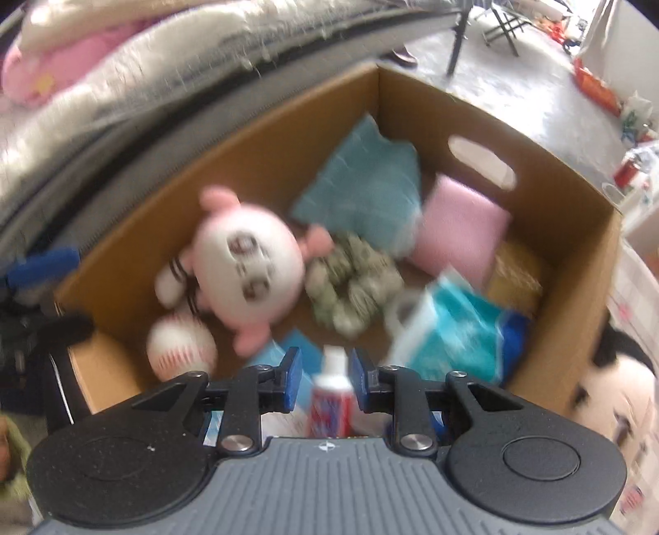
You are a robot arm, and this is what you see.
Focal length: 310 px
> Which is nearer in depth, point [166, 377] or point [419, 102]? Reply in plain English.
I'd say point [166, 377].
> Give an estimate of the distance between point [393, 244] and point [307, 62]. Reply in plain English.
Around 58.6 centimeters, point to point.
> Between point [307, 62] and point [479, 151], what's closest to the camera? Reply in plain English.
Looks like point [479, 151].
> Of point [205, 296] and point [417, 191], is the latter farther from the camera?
Yes
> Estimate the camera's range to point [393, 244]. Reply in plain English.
That's 24.3 centimeters.
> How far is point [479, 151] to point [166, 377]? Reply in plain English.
Just about 33.3 centimeters.
